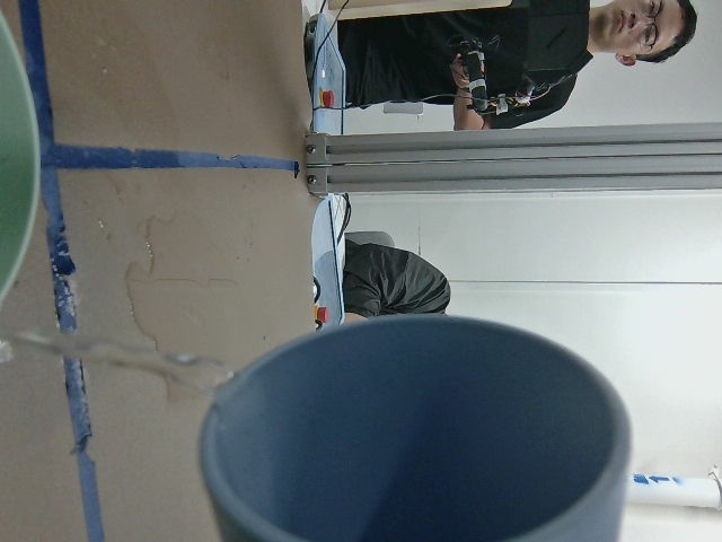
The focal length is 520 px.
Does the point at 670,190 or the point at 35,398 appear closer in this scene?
the point at 35,398

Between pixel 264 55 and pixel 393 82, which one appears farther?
pixel 393 82

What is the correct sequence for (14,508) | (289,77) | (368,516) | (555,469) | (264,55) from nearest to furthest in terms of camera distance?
1. (555,469)
2. (368,516)
3. (14,508)
4. (264,55)
5. (289,77)

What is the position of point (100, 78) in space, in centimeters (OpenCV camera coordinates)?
(-12.3, -9.0, 24.4)

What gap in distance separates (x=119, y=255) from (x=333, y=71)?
881 millimetres

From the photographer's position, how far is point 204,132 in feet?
1.142

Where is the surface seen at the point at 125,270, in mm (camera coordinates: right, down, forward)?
(-120, 1, 264)

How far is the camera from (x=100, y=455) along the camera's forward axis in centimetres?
24.6

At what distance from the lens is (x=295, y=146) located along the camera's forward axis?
0.541 meters

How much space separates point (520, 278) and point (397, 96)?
1254mm

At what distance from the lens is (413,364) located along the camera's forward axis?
14.6 cm

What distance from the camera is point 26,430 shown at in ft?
0.661

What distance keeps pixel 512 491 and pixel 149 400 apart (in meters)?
0.215

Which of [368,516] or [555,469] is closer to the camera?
[555,469]

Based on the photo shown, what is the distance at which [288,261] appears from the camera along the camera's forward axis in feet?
1.734

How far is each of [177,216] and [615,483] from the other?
277mm

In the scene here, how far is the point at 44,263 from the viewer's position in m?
0.211

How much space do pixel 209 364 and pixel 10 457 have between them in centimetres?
15.4

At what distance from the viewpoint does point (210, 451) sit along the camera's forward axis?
0.108 metres

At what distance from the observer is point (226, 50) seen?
38.0cm

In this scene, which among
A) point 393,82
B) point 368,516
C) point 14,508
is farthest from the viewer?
point 393,82

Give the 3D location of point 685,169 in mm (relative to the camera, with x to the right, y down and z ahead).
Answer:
(322, -99, 520)

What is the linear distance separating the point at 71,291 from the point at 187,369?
107 mm
